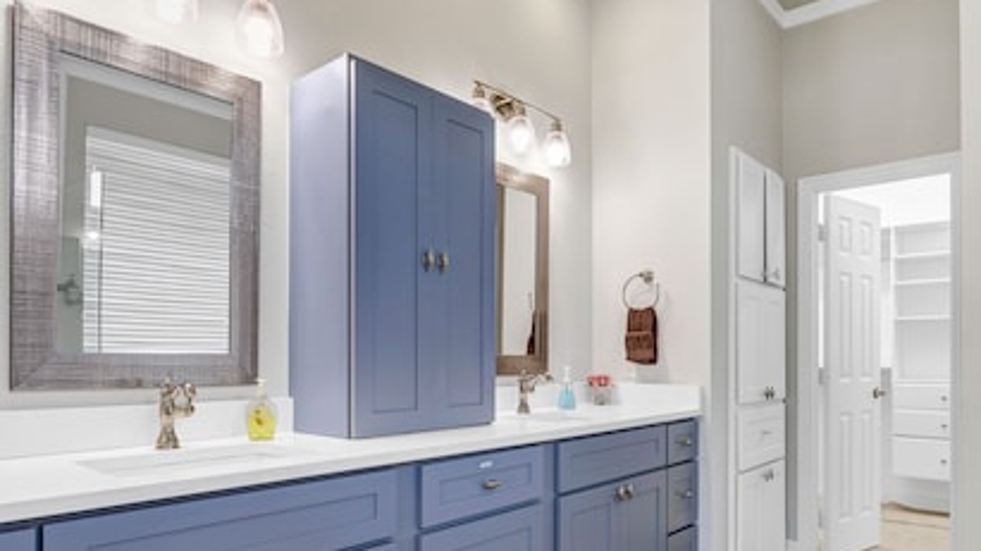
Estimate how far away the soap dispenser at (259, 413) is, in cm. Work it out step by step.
Edges: (259, 377), (259, 441)
True size ≈ 18.6 cm
Size in pixels = 441 − 377 = 64 px
Focal length ≈ 670 px
Depth = focal length × true size ÷ size in pixels = 670 × 18.6 ÷ 64 = 194.7 cm
